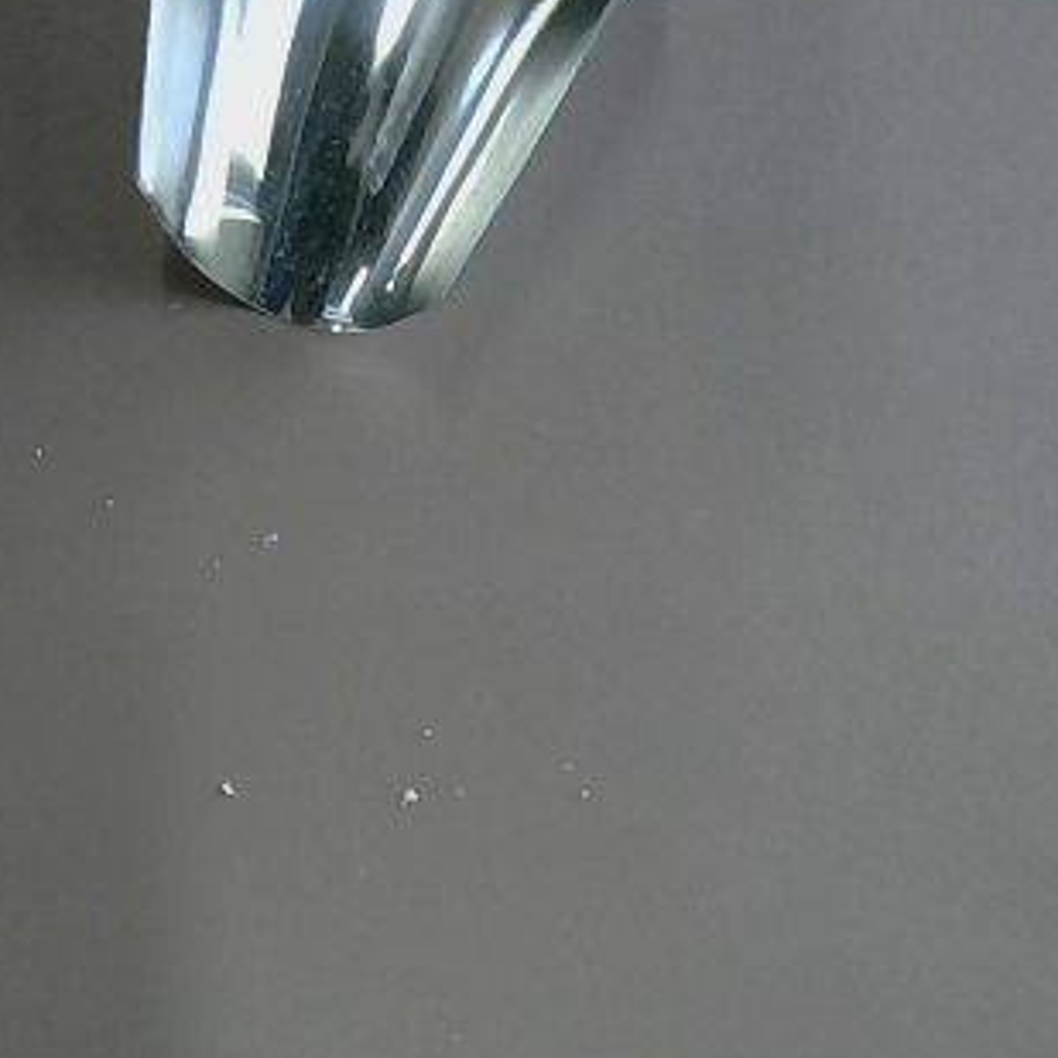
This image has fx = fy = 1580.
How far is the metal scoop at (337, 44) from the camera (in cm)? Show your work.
Real span ≈ 8.7 cm
Edges: (153, 29), (580, 64)
Apparent span = sqrt((580 - 153)^2 + (64 - 29)^2) = 428 px
Depth = focal length * real span / apparent span = 1580 * 8.7 / 428 = 32.1 cm
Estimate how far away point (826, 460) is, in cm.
34.6
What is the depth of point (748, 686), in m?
0.347
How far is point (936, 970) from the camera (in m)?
0.348
